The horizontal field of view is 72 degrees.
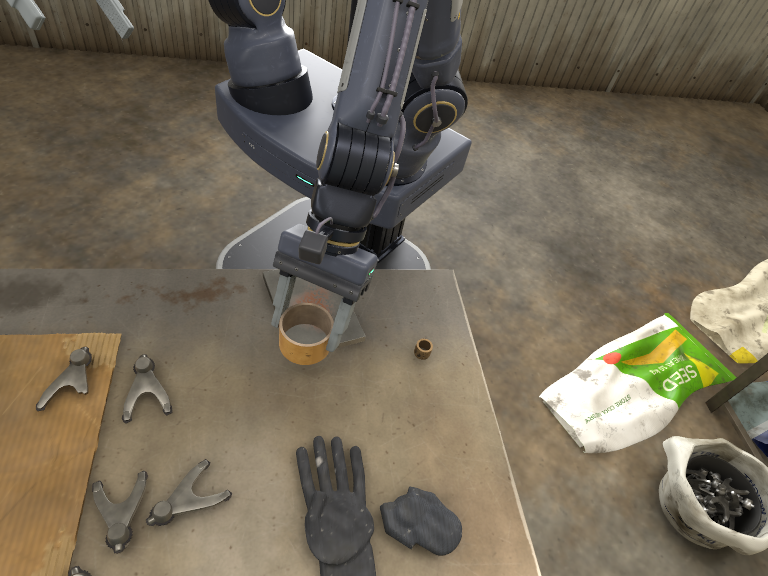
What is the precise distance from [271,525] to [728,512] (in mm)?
1223

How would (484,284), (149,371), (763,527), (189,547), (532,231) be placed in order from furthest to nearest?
1. (532,231)
2. (484,284)
3. (763,527)
4. (149,371)
5. (189,547)

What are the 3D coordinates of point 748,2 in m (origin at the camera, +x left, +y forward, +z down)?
(-1.764, 2.574, -1.382)

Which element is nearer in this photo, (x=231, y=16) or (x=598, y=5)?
(x=231, y=16)

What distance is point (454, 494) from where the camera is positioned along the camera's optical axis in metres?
0.66

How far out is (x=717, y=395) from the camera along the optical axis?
62.01 inches

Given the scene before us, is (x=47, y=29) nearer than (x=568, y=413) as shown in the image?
No

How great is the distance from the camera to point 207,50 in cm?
241.4

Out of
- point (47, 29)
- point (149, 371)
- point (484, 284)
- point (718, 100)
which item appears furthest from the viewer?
point (718, 100)

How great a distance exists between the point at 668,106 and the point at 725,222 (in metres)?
0.93

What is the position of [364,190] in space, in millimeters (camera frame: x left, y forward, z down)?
(21, 581, -106)

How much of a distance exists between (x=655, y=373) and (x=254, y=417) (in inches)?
53.78

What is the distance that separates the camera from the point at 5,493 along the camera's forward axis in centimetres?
57.5

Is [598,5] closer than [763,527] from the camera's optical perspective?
No

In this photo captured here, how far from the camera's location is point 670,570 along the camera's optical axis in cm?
128.1

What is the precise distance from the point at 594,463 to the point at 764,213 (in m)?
1.64

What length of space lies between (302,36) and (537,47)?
1144 millimetres

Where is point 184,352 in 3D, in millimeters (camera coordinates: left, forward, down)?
(272, 726, 88)

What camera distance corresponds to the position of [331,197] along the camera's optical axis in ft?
1.91

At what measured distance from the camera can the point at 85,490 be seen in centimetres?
59.0

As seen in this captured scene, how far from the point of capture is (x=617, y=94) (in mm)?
2858

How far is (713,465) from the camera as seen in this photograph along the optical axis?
1391mm

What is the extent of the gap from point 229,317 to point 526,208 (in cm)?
158.3
